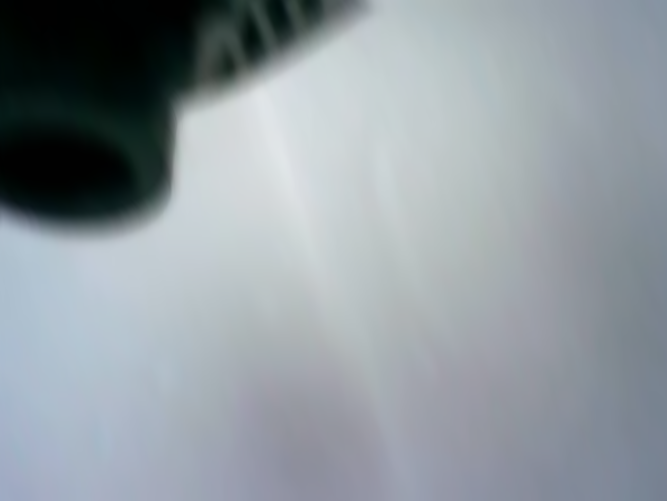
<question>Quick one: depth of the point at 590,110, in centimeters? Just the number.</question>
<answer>20.0</answer>
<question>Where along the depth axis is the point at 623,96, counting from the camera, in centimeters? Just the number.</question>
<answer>19.8</answer>
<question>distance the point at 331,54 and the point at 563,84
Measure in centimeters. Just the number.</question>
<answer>9.2</answer>
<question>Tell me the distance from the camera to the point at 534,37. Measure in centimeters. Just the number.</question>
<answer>19.6</answer>
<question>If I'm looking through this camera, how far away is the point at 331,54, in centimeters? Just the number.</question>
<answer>20.2</answer>
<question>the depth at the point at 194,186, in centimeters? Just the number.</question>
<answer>21.9</answer>
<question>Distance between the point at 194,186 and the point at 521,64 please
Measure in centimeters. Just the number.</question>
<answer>14.3</answer>
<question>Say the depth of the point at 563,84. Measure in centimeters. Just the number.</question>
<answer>19.9</answer>
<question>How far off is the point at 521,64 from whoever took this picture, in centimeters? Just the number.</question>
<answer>19.8</answer>
